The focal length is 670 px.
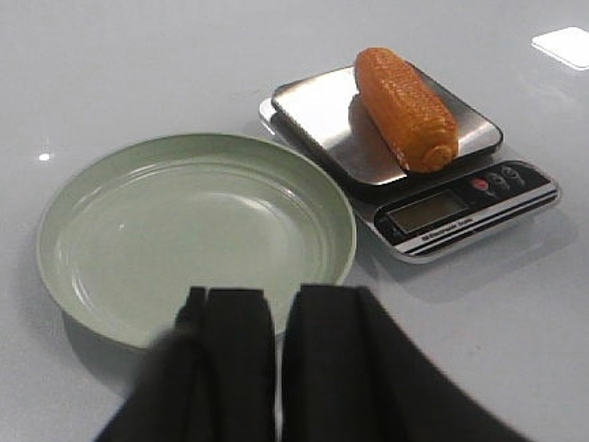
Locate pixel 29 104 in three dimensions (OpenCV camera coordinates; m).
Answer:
(-0.227, -0.100, 0.564)

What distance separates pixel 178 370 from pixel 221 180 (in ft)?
1.32

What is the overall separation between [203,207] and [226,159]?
4.9 cm

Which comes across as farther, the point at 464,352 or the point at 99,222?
the point at 99,222

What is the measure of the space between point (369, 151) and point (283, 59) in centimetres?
21.4

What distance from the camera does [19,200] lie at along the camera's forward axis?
0.47 meters

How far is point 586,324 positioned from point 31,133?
0.43 meters

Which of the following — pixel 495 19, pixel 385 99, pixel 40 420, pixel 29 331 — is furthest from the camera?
pixel 495 19

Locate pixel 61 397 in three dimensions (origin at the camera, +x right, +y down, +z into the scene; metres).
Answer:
(-0.123, 0.093, 0.359)

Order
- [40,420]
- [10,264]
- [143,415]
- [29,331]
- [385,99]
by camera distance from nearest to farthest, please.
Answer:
[143,415] → [40,420] → [29,331] → [10,264] → [385,99]

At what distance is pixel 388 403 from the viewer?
0.271 feet

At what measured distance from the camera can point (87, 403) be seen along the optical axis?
35.7cm

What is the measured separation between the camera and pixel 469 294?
42.9cm

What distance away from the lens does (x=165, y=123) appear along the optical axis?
1.816 ft

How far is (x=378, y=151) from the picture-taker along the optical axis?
47.2 centimetres

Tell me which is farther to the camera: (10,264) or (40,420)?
(10,264)

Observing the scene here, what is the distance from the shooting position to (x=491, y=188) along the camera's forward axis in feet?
1.54

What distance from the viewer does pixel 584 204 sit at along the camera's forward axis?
1.647 ft

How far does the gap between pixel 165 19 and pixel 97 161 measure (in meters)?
0.29

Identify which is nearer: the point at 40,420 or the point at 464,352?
the point at 40,420

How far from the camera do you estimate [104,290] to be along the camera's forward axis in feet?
1.31

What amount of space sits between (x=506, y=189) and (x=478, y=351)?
0.13m

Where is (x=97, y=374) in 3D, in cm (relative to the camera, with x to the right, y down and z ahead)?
(-10.8, 8.3, 36.9)
